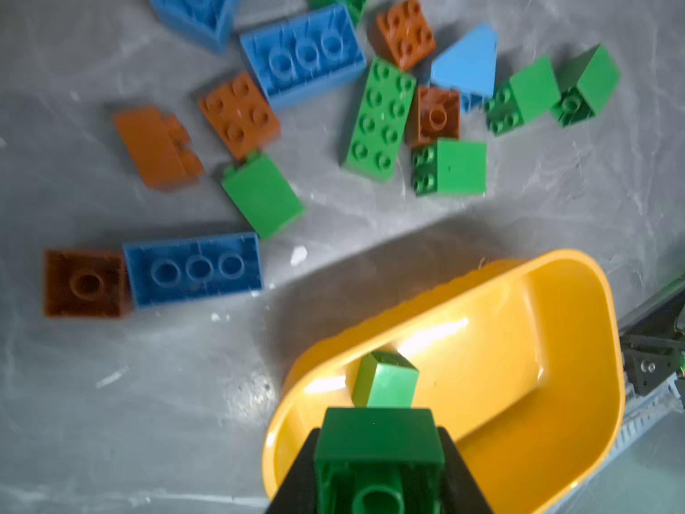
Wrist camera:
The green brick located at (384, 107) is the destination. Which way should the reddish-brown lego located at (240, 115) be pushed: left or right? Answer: right
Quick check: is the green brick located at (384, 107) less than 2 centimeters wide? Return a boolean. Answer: false
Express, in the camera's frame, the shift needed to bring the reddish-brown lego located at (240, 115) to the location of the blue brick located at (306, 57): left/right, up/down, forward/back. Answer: 3.4 centimeters to the right, then 3.7 centimeters up, then 1.0 centimeters forward
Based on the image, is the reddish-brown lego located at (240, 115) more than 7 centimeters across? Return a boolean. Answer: false
